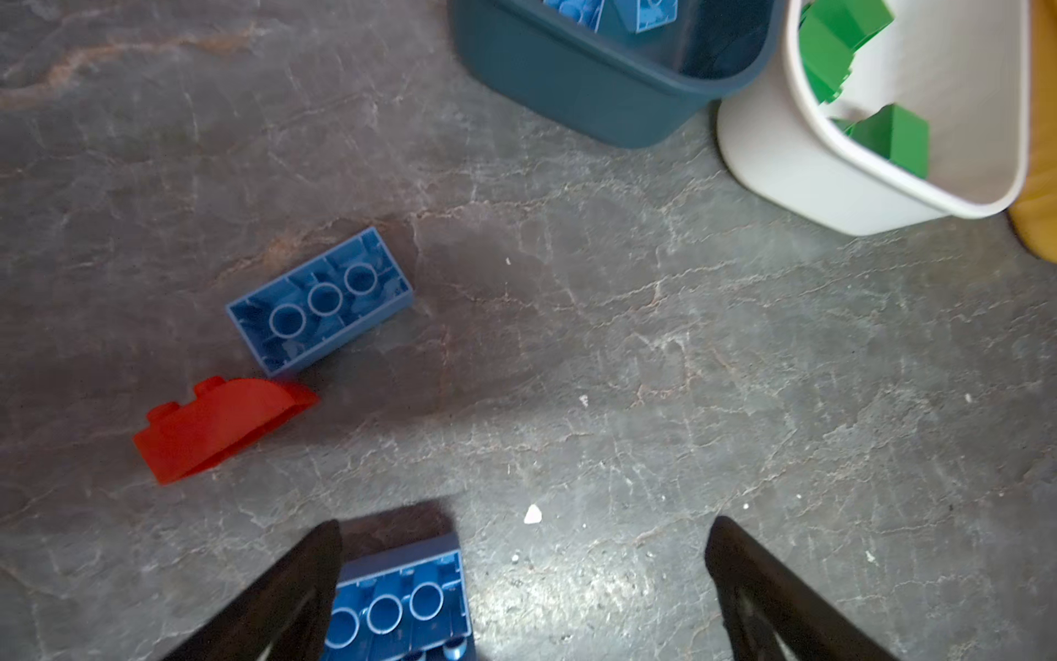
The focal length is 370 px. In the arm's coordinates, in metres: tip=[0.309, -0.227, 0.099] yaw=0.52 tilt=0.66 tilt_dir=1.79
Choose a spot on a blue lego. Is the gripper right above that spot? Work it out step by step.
Blue lego: at (343, 292)
Where the gripper would land: (478, 470)
Offset right in the picture ≈ -0.061 m
Offset up in the picture ≈ 0.074 m
Picture right, in the arm's axes = (cos(yaw), sin(yaw)) = (cos(0.52), sin(0.52)) = (0.868, 0.497)
Picture up, in the arm's axes = (-sin(yaw), cos(yaw)) = (-0.497, 0.868)
Move = offset right × picture right + offset up × picture up = -0.061 × (0.868, 0.497) + 0.074 × (-0.497, 0.868) = (-0.090, 0.034) m
Goal = tip + move = (0.309, -0.227) + (-0.090, 0.034) = (0.219, -0.193) m
Length of the move = √((-0.090)² + 0.034²) = 0.096 m
Lined up (within 0.02 m)? 0.096 ≥ 0.02, so no
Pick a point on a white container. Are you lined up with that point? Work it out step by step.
White container: at (944, 63)
Where the gripper would land: (478, 470)
Offset right in the picture ≈ 0.307 m
Offset up in the picture ≈ 0.241 m
Picture right, in the arm's axes = (cos(yaw), sin(yaw)) = (cos(0.52), sin(0.52)) = (0.868, 0.497)
Picture up, in the arm's axes = (-sin(yaw), cos(yaw)) = (-0.497, 0.868)
Move = offset right × picture right + offset up × picture up = 0.307 × (0.868, 0.497) + 0.241 × (-0.497, 0.868) = (0.147, 0.362) m
Goal = tip + move = (0.309, -0.227) + (0.147, 0.362) = (0.456, 0.135) m
Length of the move = √(0.147² + 0.362²) = 0.391 m
Lined up (within 0.02 m)? 0.391 ≥ 0.02, so no
